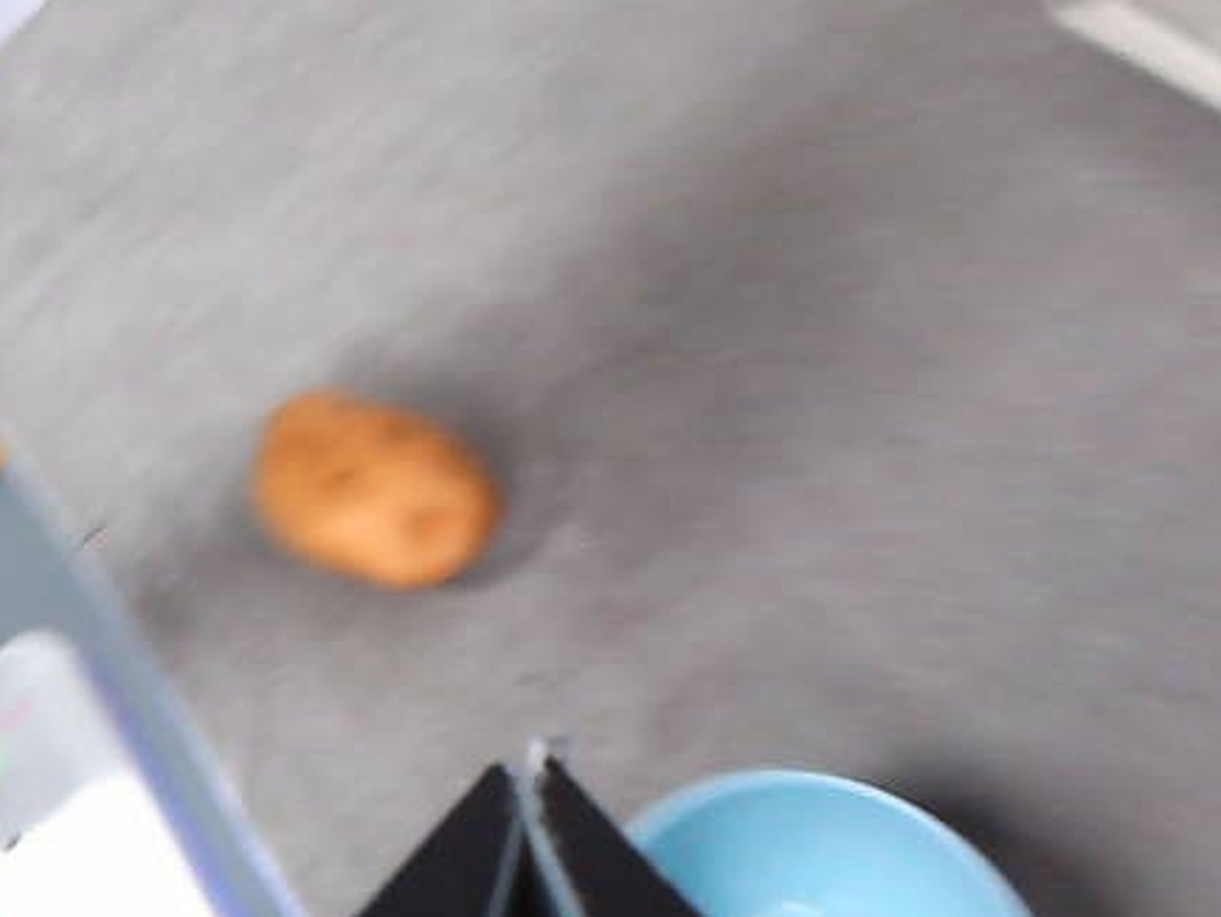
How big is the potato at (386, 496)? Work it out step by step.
Physical size ≈ 9.0 cm
Edges: (257, 453), (492, 532)
Size in pixels = sqrt((492 - 257)^2 + (532 - 453)^2) = 248 px
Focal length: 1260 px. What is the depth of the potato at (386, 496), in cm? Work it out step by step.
Depth = focal length * physical size / size in pixels = 1260 * 9.0 / 248 = 45.7 cm
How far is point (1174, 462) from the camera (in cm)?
37.7
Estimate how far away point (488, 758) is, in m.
0.426
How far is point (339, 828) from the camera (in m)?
0.437
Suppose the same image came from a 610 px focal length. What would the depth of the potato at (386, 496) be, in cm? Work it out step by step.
Depth = focal length * physical size / size in pixels = 610 * 9.0 / 248 = 22.1 cm
